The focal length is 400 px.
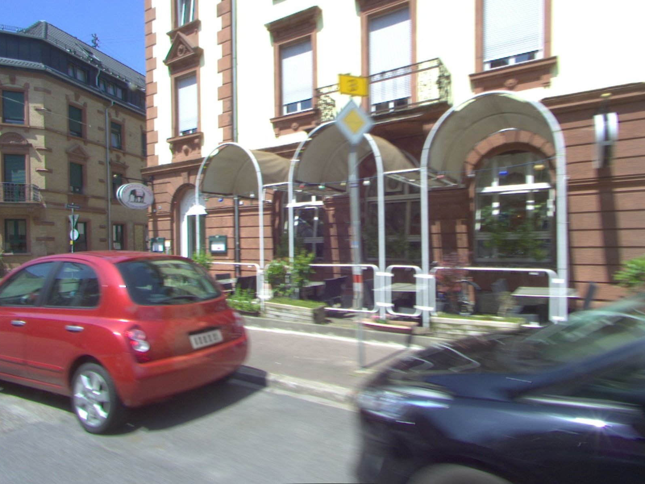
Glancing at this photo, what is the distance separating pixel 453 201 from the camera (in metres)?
8.55

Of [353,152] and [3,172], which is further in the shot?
[3,172]

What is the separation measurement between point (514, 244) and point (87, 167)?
2609cm

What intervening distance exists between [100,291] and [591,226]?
7.93m

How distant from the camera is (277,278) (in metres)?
7.66

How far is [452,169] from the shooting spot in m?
7.52

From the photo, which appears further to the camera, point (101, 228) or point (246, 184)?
point (101, 228)

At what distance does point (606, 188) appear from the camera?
710 centimetres

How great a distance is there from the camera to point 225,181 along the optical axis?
9690 millimetres

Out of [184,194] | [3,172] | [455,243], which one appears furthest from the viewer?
[3,172]

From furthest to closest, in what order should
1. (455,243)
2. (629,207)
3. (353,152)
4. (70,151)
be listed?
(70,151) → (455,243) → (629,207) → (353,152)

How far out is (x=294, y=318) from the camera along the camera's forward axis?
706 centimetres

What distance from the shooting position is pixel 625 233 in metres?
6.91

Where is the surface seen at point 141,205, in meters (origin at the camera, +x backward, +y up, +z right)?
(-13.36, 1.18, -6.03)

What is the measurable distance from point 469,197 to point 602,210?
2.40 metres

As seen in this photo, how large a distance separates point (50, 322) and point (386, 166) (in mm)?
5280

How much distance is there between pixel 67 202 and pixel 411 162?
22.9 m

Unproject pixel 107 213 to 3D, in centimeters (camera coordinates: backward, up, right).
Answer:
(-2706, 183, -1450)

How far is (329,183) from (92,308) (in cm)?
569

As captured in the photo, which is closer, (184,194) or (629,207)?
(629,207)

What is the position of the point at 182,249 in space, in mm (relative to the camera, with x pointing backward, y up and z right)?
(-13572, -261, -4775)

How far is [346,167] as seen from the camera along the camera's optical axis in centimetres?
913

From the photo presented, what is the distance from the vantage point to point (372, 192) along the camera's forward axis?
34.0ft
